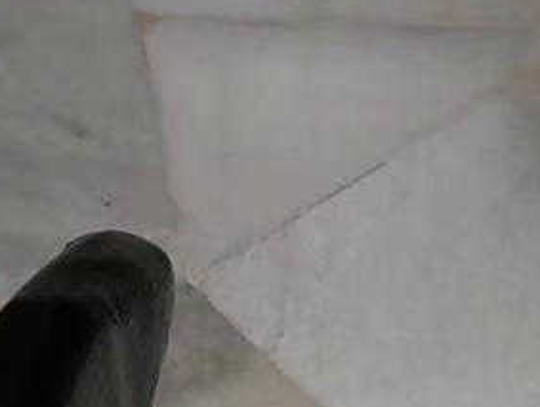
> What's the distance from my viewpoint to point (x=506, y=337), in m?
approximately 0.633 metres
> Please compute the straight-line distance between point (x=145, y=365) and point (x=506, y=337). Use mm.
approximately 593 millimetres
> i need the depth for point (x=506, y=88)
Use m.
approximately 0.603 metres
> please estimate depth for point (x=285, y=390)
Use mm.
approximately 704 millimetres
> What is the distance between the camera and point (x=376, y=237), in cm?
approximately 65.4 centimetres
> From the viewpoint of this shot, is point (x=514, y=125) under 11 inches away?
no
